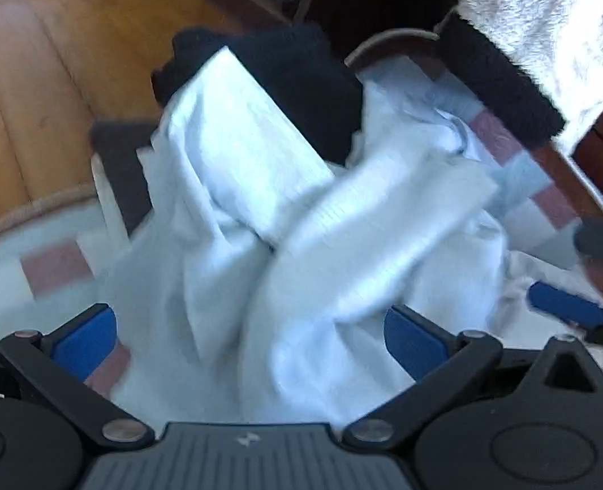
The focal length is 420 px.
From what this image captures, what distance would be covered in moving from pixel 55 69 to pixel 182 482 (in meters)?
0.748

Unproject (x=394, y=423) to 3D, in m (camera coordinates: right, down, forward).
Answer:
(0.017, 0.031, 0.069)

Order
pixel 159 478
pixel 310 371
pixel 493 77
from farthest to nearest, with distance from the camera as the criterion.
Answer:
pixel 493 77
pixel 310 371
pixel 159 478

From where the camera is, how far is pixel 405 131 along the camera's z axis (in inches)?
12.76

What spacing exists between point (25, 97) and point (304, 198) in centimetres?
54.1

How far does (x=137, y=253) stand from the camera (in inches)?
13.13

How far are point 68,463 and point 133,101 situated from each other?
2.144 ft

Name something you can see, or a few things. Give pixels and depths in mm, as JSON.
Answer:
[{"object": "crumpled pale blue-white garment", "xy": [298, 211], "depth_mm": 260}, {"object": "black garment", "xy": [287, 81], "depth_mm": 376}]

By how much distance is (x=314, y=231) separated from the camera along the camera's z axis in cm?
24.8

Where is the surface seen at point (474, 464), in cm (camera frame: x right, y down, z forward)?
(2.9, 3.5, 5.6)

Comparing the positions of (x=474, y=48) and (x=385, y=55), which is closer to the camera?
(x=474, y=48)

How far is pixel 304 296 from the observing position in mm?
225

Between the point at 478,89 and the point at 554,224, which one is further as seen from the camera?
the point at 554,224

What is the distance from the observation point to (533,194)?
1.512 ft

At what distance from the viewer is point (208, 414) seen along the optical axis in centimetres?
32.4

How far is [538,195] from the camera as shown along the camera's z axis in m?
0.457

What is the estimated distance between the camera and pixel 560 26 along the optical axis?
0.243 meters

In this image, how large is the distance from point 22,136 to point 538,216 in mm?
701
